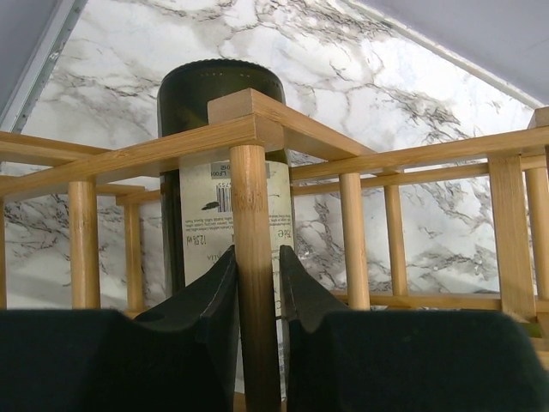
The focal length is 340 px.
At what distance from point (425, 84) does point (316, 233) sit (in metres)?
0.24

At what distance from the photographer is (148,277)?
0.32 meters

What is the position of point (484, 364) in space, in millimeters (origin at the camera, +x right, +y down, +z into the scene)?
(19, 14, 31)

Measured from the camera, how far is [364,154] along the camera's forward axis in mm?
208

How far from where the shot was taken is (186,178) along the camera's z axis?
0.549 ft

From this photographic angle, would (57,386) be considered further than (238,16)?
No

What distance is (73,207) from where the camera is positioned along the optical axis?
173 millimetres

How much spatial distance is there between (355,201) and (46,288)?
0.936ft

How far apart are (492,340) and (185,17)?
0.40 meters

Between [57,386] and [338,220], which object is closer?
[57,386]

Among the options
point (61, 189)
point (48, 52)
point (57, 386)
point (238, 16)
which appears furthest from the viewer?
point (238, 16)

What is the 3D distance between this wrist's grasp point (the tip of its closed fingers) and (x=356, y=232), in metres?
0.08

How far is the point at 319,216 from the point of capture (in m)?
0.37

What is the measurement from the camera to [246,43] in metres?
0.36

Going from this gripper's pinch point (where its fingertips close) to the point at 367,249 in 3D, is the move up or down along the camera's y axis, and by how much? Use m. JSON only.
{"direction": "down", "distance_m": 0.026}

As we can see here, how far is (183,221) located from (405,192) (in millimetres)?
307

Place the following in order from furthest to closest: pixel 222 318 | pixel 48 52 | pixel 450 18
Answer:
pixel 450 18
pixel 48 52
pixel 222 318

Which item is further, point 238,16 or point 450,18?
point 450,18

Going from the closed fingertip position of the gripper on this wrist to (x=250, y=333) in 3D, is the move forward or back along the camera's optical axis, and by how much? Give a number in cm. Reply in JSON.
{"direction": "back", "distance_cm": 2.9}

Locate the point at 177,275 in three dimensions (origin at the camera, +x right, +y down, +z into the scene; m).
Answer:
(-0.052, 0.034, 0.174)

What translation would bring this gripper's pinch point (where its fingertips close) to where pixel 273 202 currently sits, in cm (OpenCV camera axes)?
(0.5, -2.3, 2.1)

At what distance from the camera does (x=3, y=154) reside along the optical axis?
16.3 cm

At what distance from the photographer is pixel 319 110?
1.246ft

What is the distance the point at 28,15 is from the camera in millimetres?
322

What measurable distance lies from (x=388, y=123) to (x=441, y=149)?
0.23m

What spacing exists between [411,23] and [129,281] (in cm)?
43.9

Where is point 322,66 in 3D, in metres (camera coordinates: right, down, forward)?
(0.052, -0.165, 0.385)
